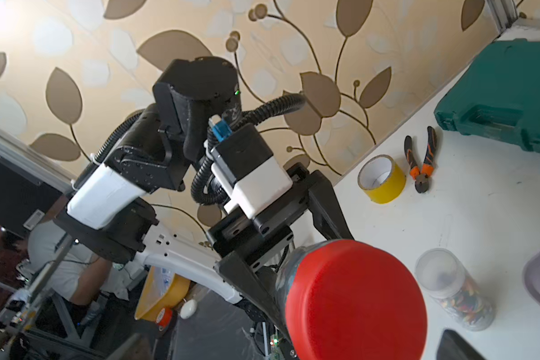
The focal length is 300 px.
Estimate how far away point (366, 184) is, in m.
0.680
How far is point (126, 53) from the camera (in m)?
0.662
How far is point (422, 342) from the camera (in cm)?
13.8
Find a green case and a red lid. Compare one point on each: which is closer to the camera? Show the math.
Green case: pixel (535, 96), depth ≈ 48.0 cm
Red lid: pixel (355, 307), depth ≈ 13.5 cm
Comparison: 13.5 < 48.0
Answer: red lid
